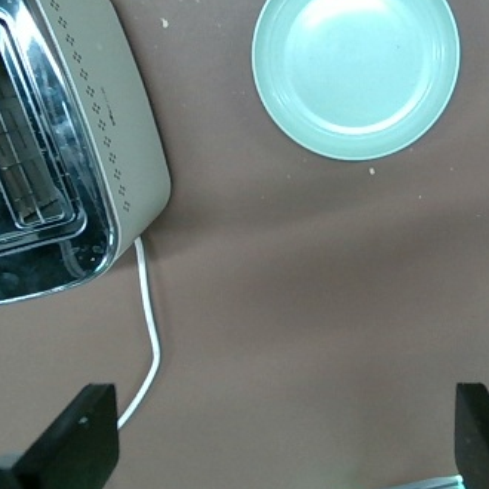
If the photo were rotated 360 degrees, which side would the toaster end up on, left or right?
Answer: left
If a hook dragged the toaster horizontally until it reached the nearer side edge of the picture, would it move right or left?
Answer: left
